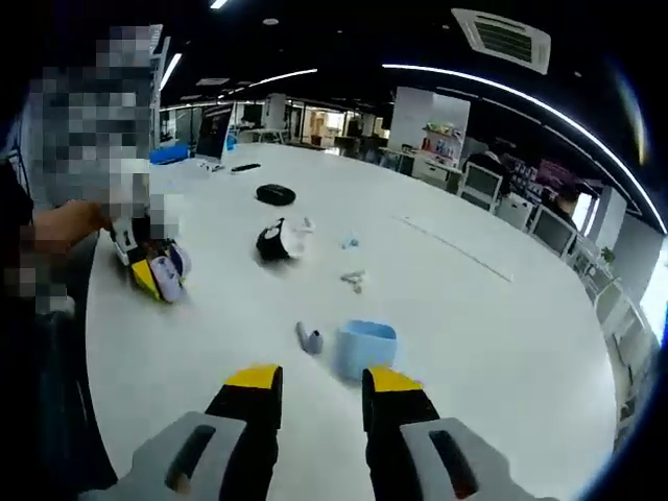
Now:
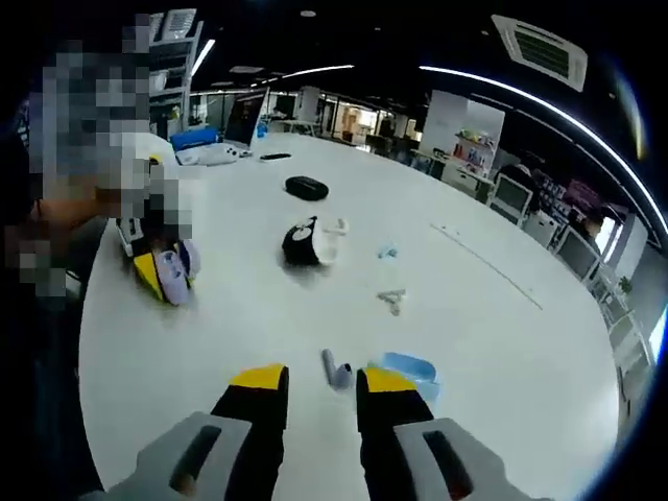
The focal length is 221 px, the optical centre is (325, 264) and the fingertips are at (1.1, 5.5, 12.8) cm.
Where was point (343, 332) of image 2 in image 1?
[314, 311]
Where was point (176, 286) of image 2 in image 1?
[171, 286]
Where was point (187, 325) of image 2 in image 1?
[182, 320]
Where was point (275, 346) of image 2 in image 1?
[259, 331]
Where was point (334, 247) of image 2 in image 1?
[302, 243]
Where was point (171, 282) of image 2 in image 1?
[166, 283]
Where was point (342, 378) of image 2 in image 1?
[313, 342]
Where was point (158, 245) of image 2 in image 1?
[150, 253]
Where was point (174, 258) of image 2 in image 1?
[167, 262]
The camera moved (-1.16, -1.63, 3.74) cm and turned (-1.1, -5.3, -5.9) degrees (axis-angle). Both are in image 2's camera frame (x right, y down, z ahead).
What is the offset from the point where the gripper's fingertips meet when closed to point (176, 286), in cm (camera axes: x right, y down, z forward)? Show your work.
Same point in image 1: (171, 286)
Lens distortion: too large to triangulate
Estimated depth ≈ 15.8 cm
Right of the camera ≈ -12.8 cm
Down from the camera ≈ 1.9 cm
From the fingertips = (right, down, depth) - fingertips = (-12.8, 1.9, 15.8) - (1.1, 5.5, 12.8) = (-13.9, -3.6, 3.0) cm
Is that point where the fingertips would close? no
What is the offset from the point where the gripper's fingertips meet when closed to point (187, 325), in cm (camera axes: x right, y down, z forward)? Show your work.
Same point in image 1: (182, 320)
Lens distortion: too large to triangulate
Estimated depth ≈ 15.8 cm
Right of the camera ≈ -11.9 cm
Down from the camera ≈ 5.2 cm
From the fingertips = (right, down, depth) - fingertips = (-11.9, 5.2, 15.8) - (1.1, 5.5, 12.8) = (-13.0, -0.3, 3.0) cm
Is that point where the fingertips would close? no
